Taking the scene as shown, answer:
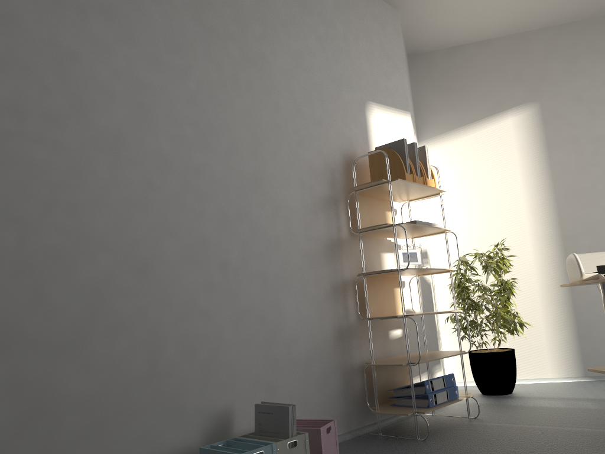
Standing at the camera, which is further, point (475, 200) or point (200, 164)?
point (475, 200)

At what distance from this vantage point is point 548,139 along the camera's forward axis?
445cm

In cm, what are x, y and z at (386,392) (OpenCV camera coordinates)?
(49, 97, 306)

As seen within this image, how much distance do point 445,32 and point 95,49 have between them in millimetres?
3320

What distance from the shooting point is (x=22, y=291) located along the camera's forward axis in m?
1.79

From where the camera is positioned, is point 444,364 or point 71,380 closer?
point 71,380

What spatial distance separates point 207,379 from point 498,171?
130 inches

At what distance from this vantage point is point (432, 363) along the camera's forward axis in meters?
3.62

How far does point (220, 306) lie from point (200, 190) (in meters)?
0.54

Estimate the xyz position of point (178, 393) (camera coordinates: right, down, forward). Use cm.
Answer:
(-51, 68, 215)

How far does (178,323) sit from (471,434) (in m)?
1.63

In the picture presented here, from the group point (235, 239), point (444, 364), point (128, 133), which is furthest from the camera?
point (444, 364)

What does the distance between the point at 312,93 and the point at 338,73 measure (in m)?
0.35

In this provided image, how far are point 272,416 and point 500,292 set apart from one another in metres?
2.42

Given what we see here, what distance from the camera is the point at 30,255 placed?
5.99ft

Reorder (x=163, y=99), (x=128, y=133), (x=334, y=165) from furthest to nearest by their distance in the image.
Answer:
(x=334, y=165)
(x=163, y=99)
(x=128, y=133)

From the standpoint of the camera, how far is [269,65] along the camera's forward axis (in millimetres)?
2919

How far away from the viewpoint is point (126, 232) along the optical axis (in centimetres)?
211

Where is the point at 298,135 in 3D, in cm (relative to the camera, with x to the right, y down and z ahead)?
(-2, -52, 300)

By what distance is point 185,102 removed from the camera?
2.44 metres

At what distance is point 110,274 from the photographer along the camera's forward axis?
79.9 inches

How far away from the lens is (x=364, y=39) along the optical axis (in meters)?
3.70
